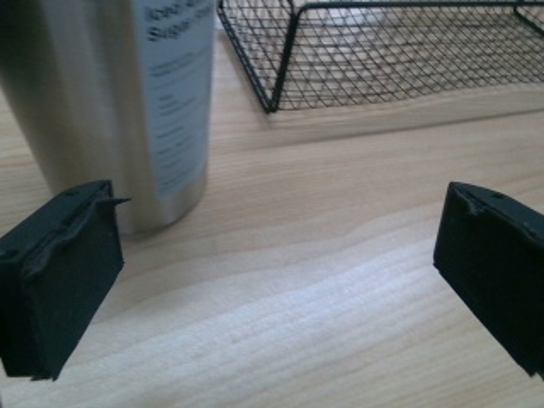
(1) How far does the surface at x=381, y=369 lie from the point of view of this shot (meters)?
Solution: 0.176 meters.
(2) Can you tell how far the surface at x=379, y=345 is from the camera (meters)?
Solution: The depth is 0.182 meters.
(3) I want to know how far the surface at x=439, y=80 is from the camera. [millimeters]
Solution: Roughly 334 millimeters.
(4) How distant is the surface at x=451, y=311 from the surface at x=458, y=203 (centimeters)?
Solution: Somewhere around 14.0 centimeters.
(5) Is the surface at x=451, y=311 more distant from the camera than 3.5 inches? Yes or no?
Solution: Yes.
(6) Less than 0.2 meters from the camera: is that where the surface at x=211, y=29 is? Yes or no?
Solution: Yes.
